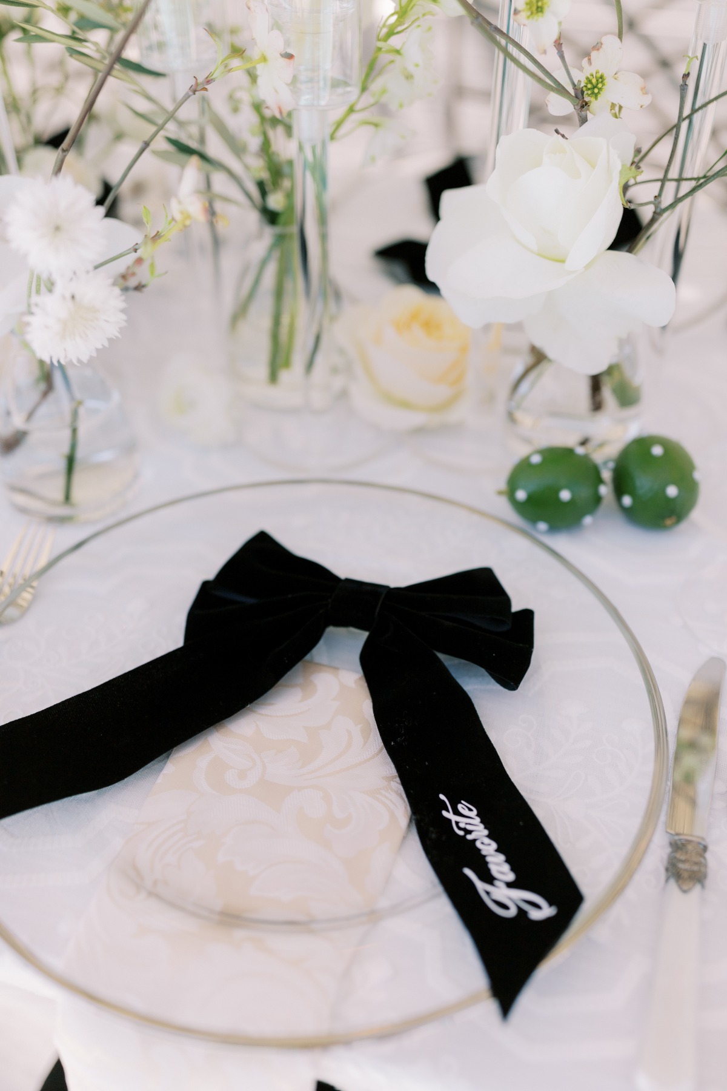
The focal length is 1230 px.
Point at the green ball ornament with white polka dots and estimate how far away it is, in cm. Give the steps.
Position in the image: (556, 488)
Edges: (507, 490), (605, 485)
Span in pixels = √((605 − 507)² + (490 − 485)²) = 98 px
Actual span ≈ 5.0 cm
Distance from the camera = focal length × actual span / span in pixels = 1230 × 5.0 / 98 = 62.8 cm
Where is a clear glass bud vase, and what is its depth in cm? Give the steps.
Position in the image: (577, 403)
Edges: (507, 408), (640, 399)
Span in pixels = √((640 − 507)² + (408 − 399)²) = 133 px
Actual span ≈ 7.2 cm
Distance from the camera = focal length × actual span / span in pixels = 1230 × 7.2 / 133 = 66.6 cm
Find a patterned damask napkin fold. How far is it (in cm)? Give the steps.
Position in the image: (252, 864)
Edges: (154, 1011), (366, 691)
Span in pixels = √((366 − 154)² + (1011 − 691)²) = 384 px
Actual span ≈ 14.9 cm
Distance from the camera = focal length × actual span / span in pixels = 1230 × 14.9 / 384 = 47.7 cm
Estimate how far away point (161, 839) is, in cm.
48.4
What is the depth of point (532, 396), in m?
0.667
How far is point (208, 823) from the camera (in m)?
0.490
